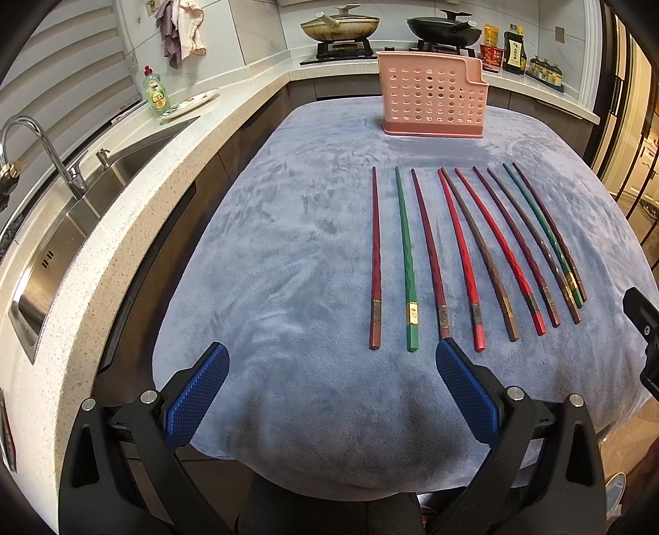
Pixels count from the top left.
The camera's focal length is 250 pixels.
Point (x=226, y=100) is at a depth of 488 millimetres.
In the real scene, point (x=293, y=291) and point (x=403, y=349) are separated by 106 millimetres, point to point.
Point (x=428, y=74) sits 277 millimetres from the camera.
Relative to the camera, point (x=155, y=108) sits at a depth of 624 millimetres.
